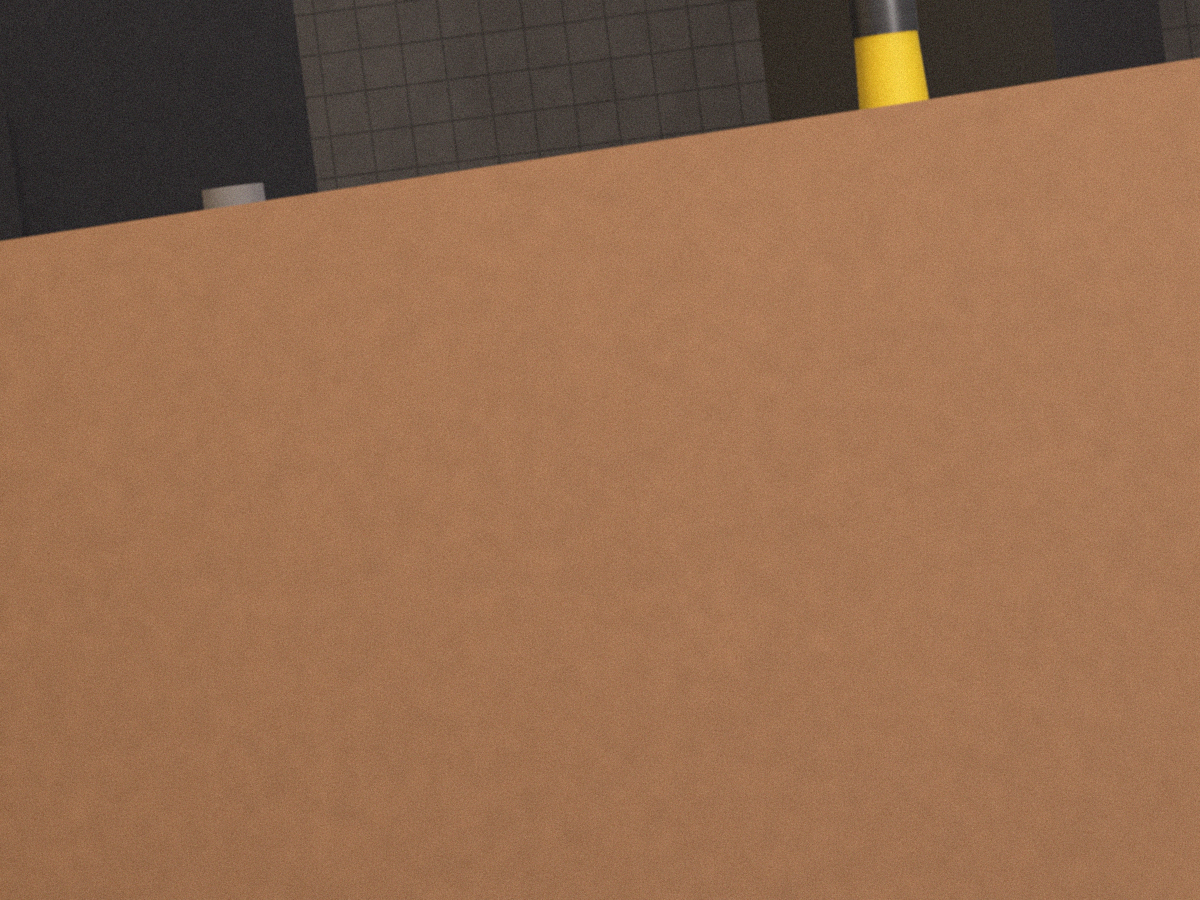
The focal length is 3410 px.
* **3D distance between point (210, 139) and point (163, 61):** 0.2 feet
* **measured distance point (222, 16) to point (310, 114):** 7.4 feet
* **further back: point (210, 139) or point (310, 114):** Point (310, 114)
* **point (163, 61) camera depth:** 6.8 feet
